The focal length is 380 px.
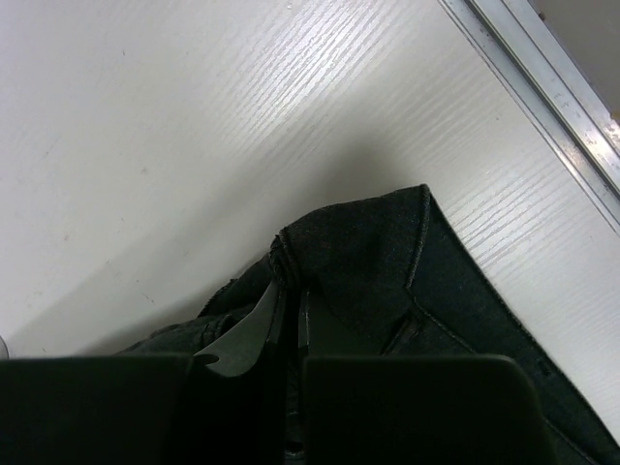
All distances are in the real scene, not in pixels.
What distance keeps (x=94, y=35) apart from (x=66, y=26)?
0.55 inches

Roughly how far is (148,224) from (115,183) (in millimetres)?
28

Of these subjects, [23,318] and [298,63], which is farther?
[23,318]

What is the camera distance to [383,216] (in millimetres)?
170

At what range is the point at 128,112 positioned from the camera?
0.196 meters

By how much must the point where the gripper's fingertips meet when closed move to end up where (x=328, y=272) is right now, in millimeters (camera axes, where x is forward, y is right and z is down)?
(9, 12, -4)

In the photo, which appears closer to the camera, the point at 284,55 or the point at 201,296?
the point at 284,55

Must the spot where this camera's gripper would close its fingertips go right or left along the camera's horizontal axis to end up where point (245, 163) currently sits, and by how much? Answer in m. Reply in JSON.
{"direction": "left", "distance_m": 0.029}

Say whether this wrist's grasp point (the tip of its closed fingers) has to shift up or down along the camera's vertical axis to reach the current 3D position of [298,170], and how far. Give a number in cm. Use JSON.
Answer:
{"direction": "up", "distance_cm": 5.3}

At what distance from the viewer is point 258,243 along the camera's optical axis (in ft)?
0.705

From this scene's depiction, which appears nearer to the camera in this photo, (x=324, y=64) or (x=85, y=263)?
(x=324, y=64)

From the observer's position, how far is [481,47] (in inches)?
6.90

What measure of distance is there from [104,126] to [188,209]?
61 millimetres

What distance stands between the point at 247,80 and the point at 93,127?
8.7 centimetres

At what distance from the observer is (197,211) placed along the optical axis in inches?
8.33

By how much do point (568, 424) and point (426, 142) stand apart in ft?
0.633

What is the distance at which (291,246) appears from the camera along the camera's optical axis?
14.5 cm

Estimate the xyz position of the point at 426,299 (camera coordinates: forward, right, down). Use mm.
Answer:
(196, 59, 33)

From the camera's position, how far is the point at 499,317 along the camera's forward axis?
20.8 cm

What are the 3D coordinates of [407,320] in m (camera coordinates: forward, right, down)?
(0.196, 0.049, 0.044)

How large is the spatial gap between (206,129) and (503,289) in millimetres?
181

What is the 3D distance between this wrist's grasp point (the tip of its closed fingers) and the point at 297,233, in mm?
20

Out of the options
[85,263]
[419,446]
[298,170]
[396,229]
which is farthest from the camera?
[85,263]

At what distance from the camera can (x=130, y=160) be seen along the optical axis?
0.670ft

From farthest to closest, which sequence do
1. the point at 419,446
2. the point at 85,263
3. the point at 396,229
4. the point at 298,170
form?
the point at 85,263 > the point at 298,170 > the point at 396,229 > the point at 419,446

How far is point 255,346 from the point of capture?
0.082 m

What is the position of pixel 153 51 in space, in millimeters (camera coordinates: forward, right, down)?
(185, -77, -89)
